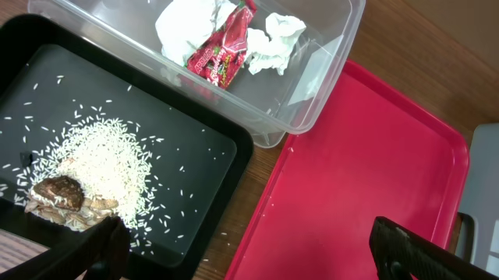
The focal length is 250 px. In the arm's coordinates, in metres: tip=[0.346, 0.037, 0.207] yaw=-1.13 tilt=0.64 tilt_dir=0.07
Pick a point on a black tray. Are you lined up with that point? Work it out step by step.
Black tray: pixel (207, 145)
Going straight down, the gripper lands at: (202, 191)
Offset right in the image ≈ 0.003 m
Offset up in the image ≈ 0.056 m
Image right, in the arm's axes = (cos(yaw), sin(yaw)) = (cos(-1.13), sin(-1.13)) = (0.427, -0.904)
Image up, in the arm's axes = (-sin(yaw), cos(yaw)) = (0.904, 0.427)
Move = offset right × image right + offset up × image up = 0.003 × (0.427, -0.904) + 0.056 × (0.904, 0.427) = (0.052, 0.021) m
New position = tip + move = (0.346, 0.037) + (0.052, 0.021) = (0.398, 0.058) m
Distance to move = √(0.052² + 0.021²) = 0.056 m
Lined up (within 0.02 m)? 0.056 ≥ 0.02, so no
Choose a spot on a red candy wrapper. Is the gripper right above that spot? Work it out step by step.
Red candy wrapper: pixel (215, 62)
Going straight down, the gripper lands at: (202, 191)
Offset right in the image ≈ 0.008 m
Offset up in the image ≈ 0.152 m
Image right, in the arm's axes = (cos(yaw), sin(yaw)) = (cos(-1.13), sin(-1.13)) = (0.427, -0.904)
Image up, in the arm's axes = (-sin(yaw), cos(yaw)) = (0.904, 0.427)
Move = offset right × image right + offset up × image up = 0.008 × (0.427, -0.904) + 0.152 × (0.904, 0.427) = (0.141, 0.058) m
New position = tip + move = (0.346, 0.037) + (0.141, 0.058) = (0.487, 0.095) m
Distance to move = √(0.141² + 0.058²) = 0.152 m
Lined up (within 0.02 m)? 0.152 ≥ 0.02, so no
